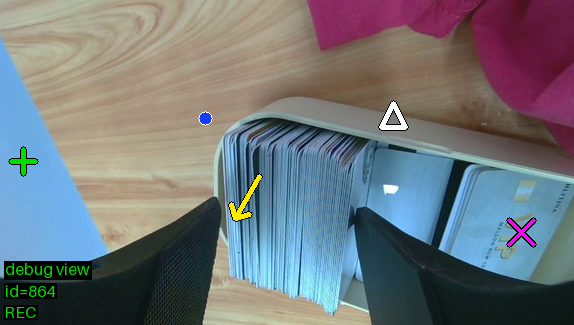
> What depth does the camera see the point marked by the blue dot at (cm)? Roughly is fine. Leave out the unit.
22
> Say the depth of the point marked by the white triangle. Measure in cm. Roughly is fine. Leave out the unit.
16
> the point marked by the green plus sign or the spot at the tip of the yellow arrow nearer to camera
spot at the tip of the yellow arrow
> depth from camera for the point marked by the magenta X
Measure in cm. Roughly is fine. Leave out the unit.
14
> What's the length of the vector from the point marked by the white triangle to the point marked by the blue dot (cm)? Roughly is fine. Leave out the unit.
12
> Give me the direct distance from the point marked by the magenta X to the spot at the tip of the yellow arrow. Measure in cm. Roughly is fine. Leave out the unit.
13
